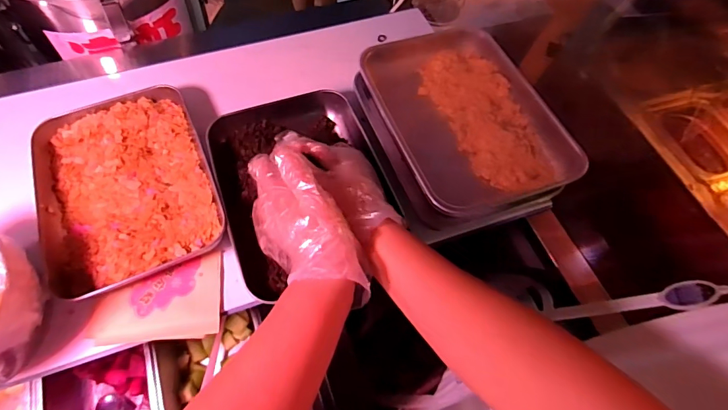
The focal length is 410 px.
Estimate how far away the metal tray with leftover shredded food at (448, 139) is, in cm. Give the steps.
Edges: (406, 38), (501, 214)
Actual size ≈ 25.8 cm
Apparent size = √((501 - 406)² + (214 - 38)²) = 200 px
Depth = focal length · actual size / apparent size = 410 · 25.8 / 200 = 52.9 cm
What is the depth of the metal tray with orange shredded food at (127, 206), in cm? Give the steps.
Edges: (38, 237), (213, 180)
Actual size ≈ 23.6 cm
Apparent size = √((213 - 38)² + (237 - 180)²) = 184 px
Depth = focal length · actual size / apparent size = 410 · 23.6 / 184 = 52.6 cm
